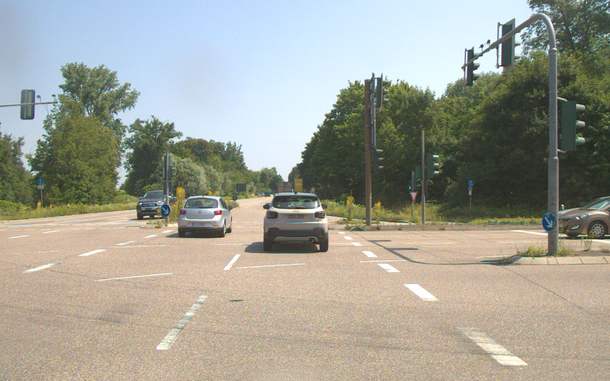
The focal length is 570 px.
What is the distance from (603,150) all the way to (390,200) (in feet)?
63.5

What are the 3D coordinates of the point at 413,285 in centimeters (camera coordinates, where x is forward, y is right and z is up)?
(952, 181, -150)

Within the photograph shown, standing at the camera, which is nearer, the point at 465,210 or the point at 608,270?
the point at 608,270

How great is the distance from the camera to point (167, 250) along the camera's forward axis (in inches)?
601

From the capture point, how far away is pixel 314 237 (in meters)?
14.5

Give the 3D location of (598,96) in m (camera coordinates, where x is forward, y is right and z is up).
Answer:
(39.23, 20.16, 6.14)

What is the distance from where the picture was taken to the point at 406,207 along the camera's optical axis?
4775 cm

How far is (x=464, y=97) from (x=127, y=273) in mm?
59916

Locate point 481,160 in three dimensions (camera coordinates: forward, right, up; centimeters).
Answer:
(5303, 1640, 268)

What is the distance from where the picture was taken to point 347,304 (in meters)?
7.88

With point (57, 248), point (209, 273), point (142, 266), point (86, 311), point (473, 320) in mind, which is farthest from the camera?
point (57, 248)

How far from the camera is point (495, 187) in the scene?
4303cm

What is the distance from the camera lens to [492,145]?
43.0m

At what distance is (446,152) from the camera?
5286cm

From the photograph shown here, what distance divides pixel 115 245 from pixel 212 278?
779 centimetres

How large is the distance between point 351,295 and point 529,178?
34.7m

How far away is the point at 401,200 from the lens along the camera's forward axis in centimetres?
5226

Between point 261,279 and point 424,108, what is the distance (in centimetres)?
4243

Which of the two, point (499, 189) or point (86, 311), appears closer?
point (86, 311)

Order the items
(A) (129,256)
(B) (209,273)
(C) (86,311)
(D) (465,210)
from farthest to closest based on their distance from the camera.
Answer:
1. (D) (465,210)
2. (A) (129,256)
3. (B) (209,273)
4. (C) (86,311)

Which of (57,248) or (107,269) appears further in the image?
(57,248)

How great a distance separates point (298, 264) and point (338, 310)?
16.1 feet

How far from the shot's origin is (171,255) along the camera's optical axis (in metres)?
14.0
